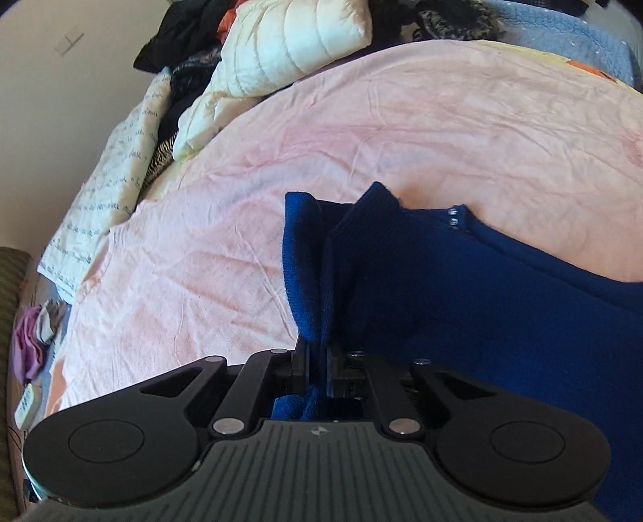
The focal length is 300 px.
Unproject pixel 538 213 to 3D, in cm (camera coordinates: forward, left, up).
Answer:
(18.0, -16.7, 4.2)

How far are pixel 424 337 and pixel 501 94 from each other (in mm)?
276

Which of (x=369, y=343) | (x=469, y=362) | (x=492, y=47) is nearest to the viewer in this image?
(x=469, y=362)

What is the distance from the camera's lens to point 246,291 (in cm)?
26.3

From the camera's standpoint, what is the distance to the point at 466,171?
221 millimetres

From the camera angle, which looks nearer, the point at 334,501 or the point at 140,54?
the point at 334,501

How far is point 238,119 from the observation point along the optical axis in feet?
1.467

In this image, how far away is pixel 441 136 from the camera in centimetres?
24.5

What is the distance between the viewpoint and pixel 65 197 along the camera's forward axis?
52.54 inches

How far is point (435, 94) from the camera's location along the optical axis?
10.64 inches

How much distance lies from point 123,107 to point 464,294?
75.77 inches

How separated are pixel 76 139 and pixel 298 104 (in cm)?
171.5

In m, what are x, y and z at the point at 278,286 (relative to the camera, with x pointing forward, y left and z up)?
(0.251, 0.034, -0.015)

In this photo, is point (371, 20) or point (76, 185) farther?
point (76, 185)

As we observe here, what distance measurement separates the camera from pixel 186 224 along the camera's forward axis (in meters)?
0.356

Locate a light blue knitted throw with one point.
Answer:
(570, 40)

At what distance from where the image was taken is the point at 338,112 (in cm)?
31.7

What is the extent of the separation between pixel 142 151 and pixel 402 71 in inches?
22.84
